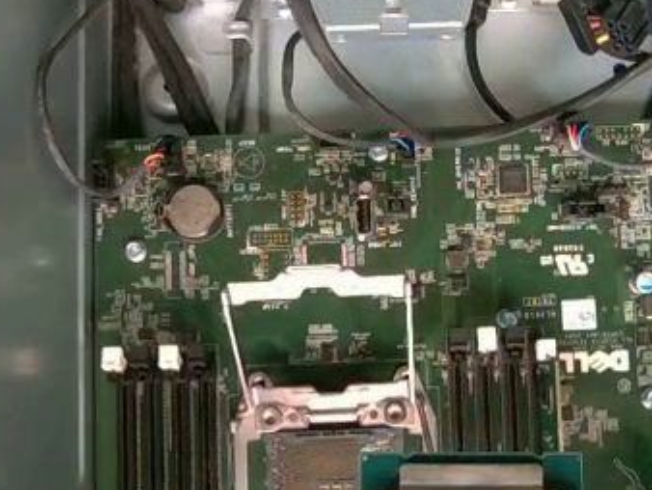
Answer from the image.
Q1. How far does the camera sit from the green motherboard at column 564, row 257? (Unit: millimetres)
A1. 286mm.

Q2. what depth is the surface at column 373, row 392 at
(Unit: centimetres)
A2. 28cm or so.

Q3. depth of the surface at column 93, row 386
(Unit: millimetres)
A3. Approximately 300mm.

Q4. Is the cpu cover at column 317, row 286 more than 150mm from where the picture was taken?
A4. Yes

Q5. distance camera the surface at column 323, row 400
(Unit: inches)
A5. Roughly 11in.

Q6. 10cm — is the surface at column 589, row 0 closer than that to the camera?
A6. No

